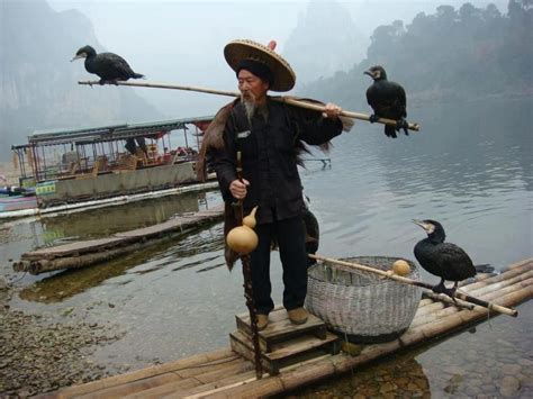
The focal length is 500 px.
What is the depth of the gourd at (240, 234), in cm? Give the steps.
Opposite edges: (226, 237), (256, 208)
True size ≈ 35.6 cm
Size in the image = √((256 - 226)² + (237 - 208)²) = 42 px
Distance from the camera = focal length × true size / size in the image = 500 × 35.6 / 42 = 423.8 cm
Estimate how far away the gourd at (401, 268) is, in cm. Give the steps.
Opposite edges: (391, 268), (411, 268)
True size ≈ 18.7 cm
Size in the image = 411 - 391 = 20 px
Distance from the camera = focal length × true size / size in the image = 500 × 18.7 / 20 = 467.5 cm
